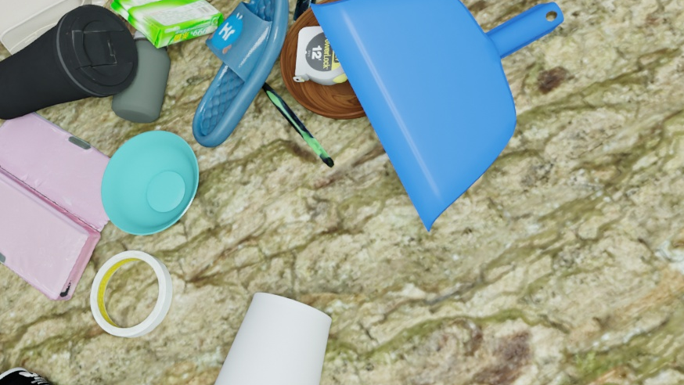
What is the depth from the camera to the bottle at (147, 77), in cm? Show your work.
Edge pixels: (151, 43), (124, 119)
Physical size parallel to the image plane ≈ 10.0 cm
Size in the image = √((151 − 124)² + (119 − 43)²) = 81 px
Focal length ≈ 720 px
Depth = focal length × physical size / size in the image = 720 × 10.0 / 81 = 88.9 cm
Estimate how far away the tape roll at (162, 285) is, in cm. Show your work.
Edge pixels: (131, 250), (131, 337)
Physical size parallel to the image plane ≈ 9.8 cm
Size in the image = 337 − 250 = 87 px
Depth = focal length × physical size / size in the image = 720 × 9.8 / 87 = 81.1 cm
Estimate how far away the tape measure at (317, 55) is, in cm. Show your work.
Edge pixels: (320, 26), (320, 84)
Physical size parallel to the image plane ≈ 6.2 cm
Size in the image = 84 − 26 = 58 px
Depth = focal length × physical size / size in the image = 720 × 6.2 / 58 = 77.0 cm
